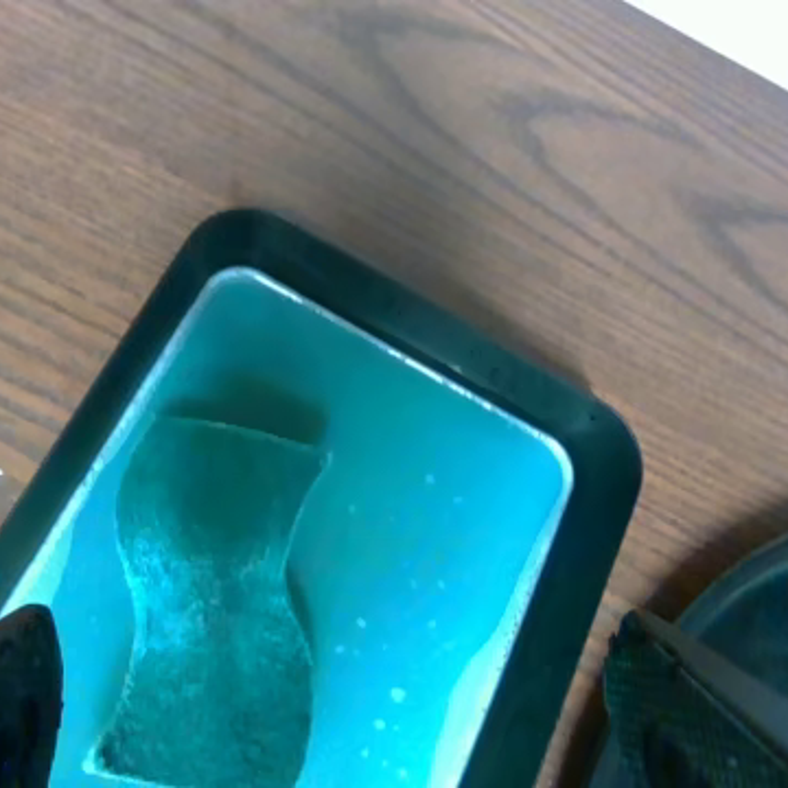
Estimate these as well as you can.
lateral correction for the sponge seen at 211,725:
left
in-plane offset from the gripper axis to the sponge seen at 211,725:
2in left; 5in down
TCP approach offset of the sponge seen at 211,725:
3in
